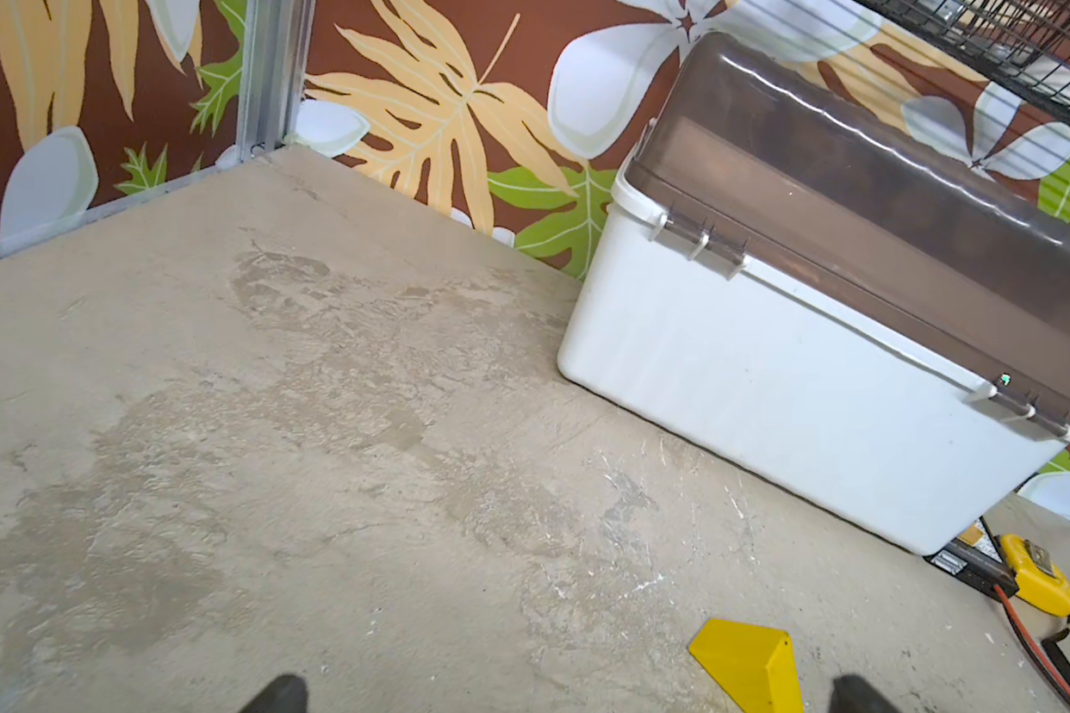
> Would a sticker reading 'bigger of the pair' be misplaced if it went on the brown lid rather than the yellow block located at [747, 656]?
no
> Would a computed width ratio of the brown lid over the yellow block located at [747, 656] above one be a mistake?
no
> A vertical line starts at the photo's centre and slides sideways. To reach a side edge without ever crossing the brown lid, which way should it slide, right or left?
left
